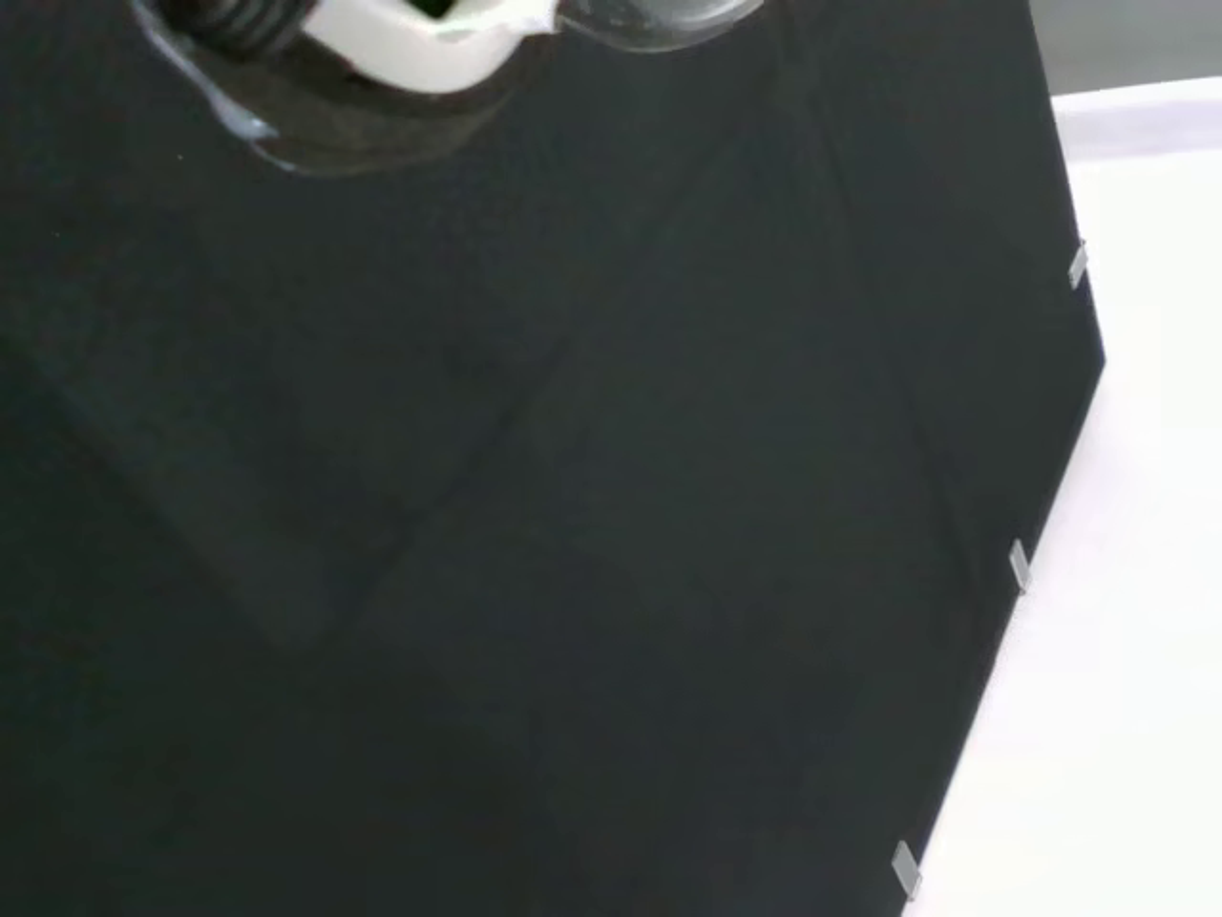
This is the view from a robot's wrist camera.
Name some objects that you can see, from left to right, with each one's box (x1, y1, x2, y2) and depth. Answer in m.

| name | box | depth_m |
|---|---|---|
| black cloth | [0, 0, 1102, 917] | 0.501 |
| gray tape piece | [892, 841, 922, 902] | 0.749 |
| gray tape piece | [1010, 539, 1033, 594] | 0.897 |

